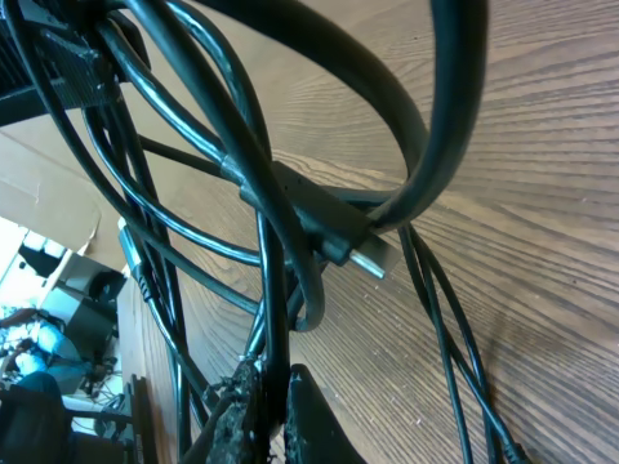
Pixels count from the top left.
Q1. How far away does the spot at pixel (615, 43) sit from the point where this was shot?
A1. Roughly 254 millimetres from the viewpoint.

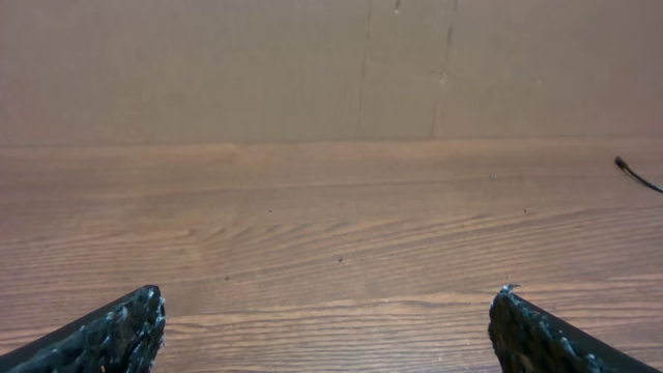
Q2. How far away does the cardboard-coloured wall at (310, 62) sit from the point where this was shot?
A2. Roughly 562 millimetres from the viewpoint.

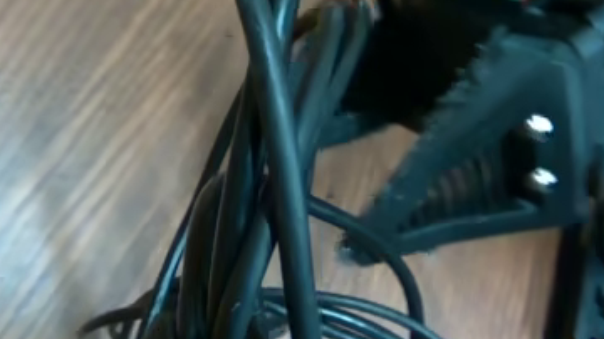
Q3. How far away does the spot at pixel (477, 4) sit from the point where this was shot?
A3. Roughly 194 millimetres from the viewpoint.

